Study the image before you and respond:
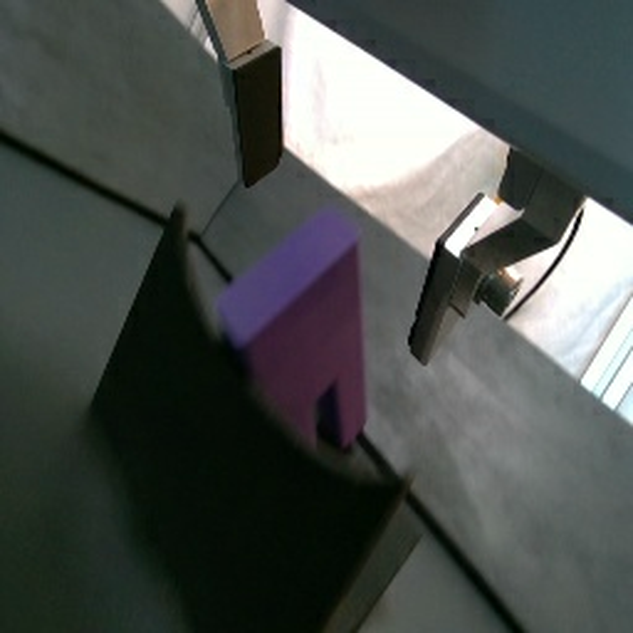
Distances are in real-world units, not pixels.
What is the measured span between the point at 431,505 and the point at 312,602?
22.8 cm

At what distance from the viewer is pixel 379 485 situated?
3.94 inches

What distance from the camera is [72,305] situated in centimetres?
21.0

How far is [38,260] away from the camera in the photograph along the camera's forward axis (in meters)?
0.219

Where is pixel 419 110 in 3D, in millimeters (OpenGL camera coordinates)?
(169, 242, -594)

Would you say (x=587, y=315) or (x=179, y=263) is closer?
(x=179, y=263)

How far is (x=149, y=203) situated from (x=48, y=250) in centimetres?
20.0

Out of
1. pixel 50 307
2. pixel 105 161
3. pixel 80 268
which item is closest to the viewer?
pixel 50 307

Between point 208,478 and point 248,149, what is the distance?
91mm

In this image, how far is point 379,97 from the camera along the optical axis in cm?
63.4

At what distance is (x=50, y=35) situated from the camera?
0.347m

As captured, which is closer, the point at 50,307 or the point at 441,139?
the point at 50,307

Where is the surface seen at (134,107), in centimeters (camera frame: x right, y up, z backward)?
(-18.9, 17.2, -41.6)

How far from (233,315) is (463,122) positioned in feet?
1.749

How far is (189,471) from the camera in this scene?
134 mm

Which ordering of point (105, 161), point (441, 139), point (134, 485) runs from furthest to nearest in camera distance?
point (441, 139), point (105, 161), point (134, 485)

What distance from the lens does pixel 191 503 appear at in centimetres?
13.2

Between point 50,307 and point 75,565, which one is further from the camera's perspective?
point 50,307

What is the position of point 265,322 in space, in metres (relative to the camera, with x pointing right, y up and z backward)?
(-0.014, -0.001, -0.125)

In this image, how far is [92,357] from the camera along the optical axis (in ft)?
0.619

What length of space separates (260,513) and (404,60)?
98mm

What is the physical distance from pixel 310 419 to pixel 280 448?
5.3 cm

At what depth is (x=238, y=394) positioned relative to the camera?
0.417 feet
